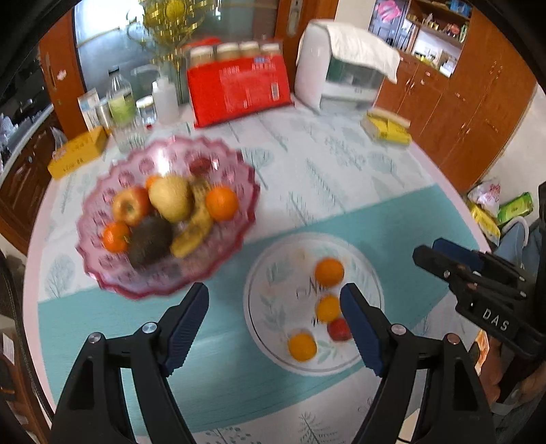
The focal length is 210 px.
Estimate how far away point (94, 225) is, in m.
0.230
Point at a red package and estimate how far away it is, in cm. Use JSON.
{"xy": [228, 90], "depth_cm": 40.1}
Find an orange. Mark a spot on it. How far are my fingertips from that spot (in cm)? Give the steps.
Where the fingertips would meet: pixel (271, 286), depth ≈ 13.1 cm
Orange: pixel (222, 202), depth ≈ 24.5 cm
Ahead = object depth - fingertip depth = 24.5 - 13.1 = 11.4 cm
Right of the fingertips ≈ -5.8 cm
Down from the fingertips ≈ -6.9 cm
Distance = sqrt(ahead^2 + right^2 + down^2) = sqrt(11.4^2 + (-5.8)^2 + (-6.9)^2) = 14.5 cm
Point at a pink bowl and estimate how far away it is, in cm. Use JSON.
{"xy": [163, 278], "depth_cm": 21.5}
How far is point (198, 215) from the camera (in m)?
0.267
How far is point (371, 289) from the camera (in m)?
0.283
